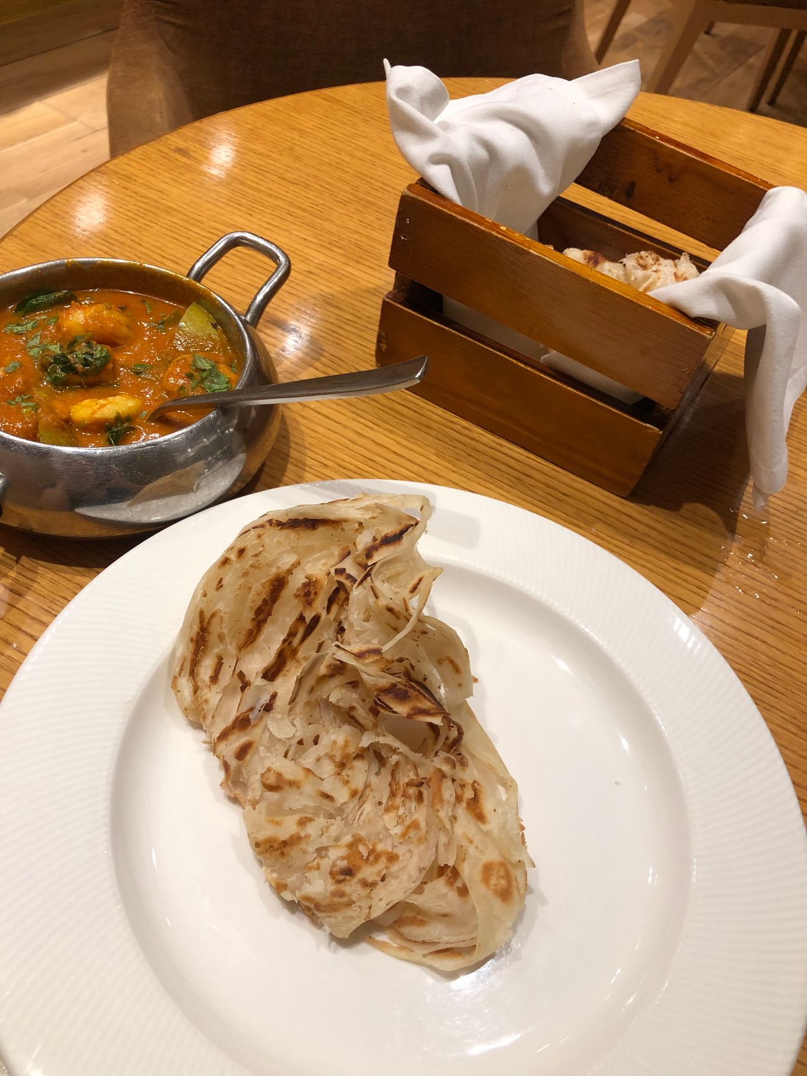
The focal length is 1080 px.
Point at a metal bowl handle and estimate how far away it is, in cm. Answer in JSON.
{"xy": [255, 245], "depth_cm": 51.2}
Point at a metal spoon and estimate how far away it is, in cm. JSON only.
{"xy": [313, 387], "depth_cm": 46.7}
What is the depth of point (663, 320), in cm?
46.1
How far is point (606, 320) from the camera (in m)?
0.475
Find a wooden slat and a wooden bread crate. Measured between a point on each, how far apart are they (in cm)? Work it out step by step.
Wooden slat: at (548, 297), depth ~ 48.3 cm
Wooden bread crate: at (567, 308), depth ~ 48.2 cm
Difference in the image plane ~ 1.0 cm
Depth difference = 48.3 - 48.2 = 0.1 cm
Distance = sqrt(difference in the image plane**2 + depth difference**2) = sqrt(1.0**2 + 0.1**2) = 1.0 cm
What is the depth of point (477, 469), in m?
0.527
